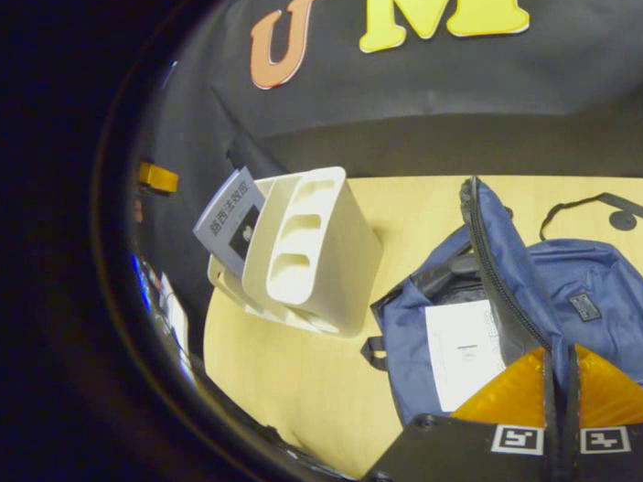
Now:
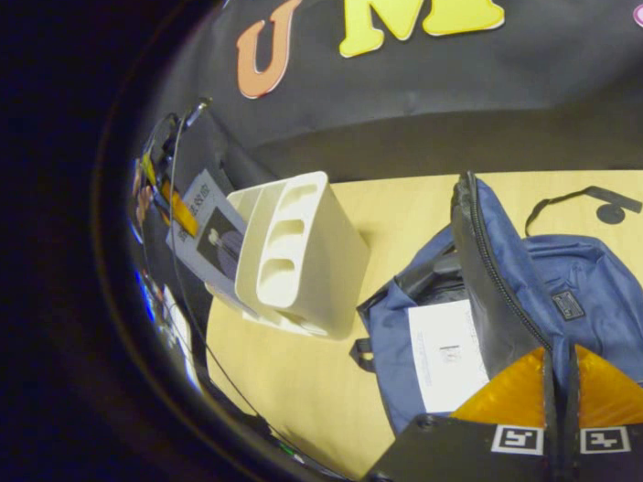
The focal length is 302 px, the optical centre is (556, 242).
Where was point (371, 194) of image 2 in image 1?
[386, 191]
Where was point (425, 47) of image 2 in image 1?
[448, 46]
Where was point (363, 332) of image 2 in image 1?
[376, 330]
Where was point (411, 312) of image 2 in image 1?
[427, 311]
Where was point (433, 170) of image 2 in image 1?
[450, 170]
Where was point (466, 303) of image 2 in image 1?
[484, 303]
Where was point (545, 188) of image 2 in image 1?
[559, 193]
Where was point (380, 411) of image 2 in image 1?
[391, 410]
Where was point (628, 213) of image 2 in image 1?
[640, 220]
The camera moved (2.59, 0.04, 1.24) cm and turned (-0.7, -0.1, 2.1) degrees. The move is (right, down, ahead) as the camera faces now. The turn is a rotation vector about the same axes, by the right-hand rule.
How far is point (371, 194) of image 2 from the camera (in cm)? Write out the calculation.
Match in image 1: (386, 191)
Lens distortion: too large to triangulate
Depth by eye ≈ 61.5 cm
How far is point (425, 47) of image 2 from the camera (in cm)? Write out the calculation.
Match in image 1: (448, 46)
Lens distortion: too large to triangulate
Depth by eye ≈ 39.4 cm
